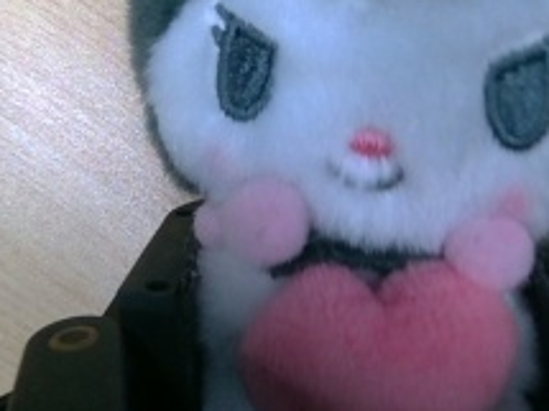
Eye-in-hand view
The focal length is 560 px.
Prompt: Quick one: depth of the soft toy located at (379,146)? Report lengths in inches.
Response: 2.6 in

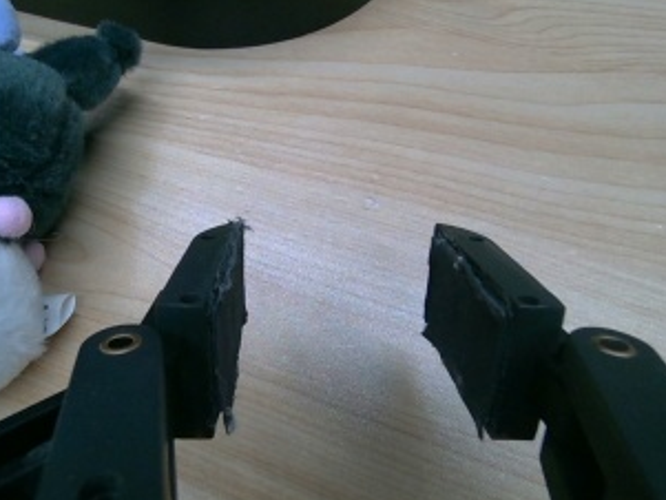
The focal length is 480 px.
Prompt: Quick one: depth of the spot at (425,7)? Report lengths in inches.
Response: 7.8 in

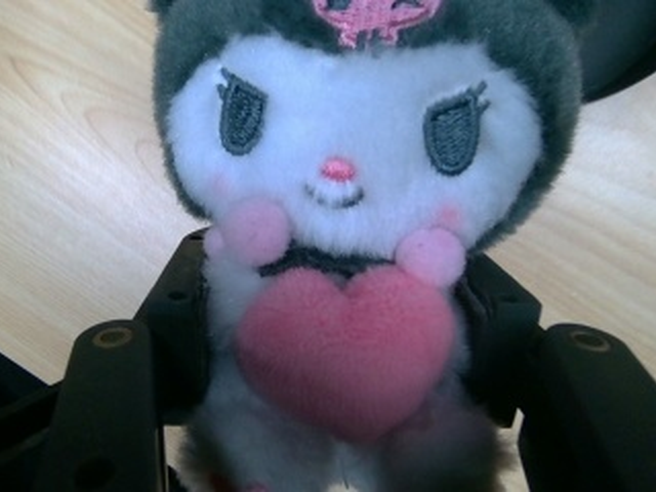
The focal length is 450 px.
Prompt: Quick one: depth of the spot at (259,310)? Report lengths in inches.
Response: 2.9 in

